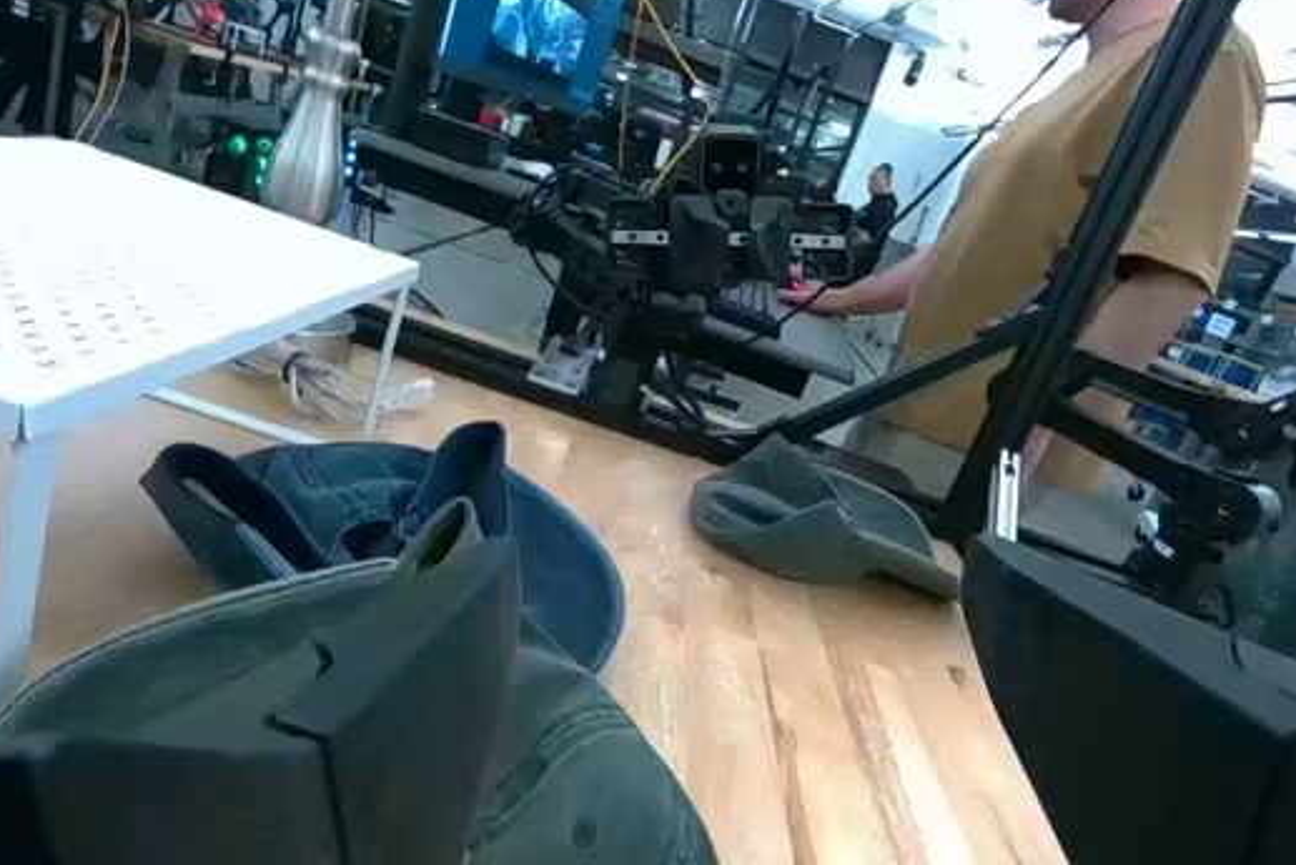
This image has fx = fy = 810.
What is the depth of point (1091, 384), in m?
0.79
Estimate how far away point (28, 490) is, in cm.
21.8
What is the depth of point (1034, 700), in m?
0.09
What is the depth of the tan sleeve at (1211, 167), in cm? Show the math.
Real span ~ 20.4 cm
Endpoints: (1169, 266), (1256, 64)
Span in the image = sqrt((1256 - 1169)**2 + (266 - 64)**2) = 220 px
Distance from the camera = focal length * real span / span in the image = 810 * 20.4 / 220 = 75.1 cm
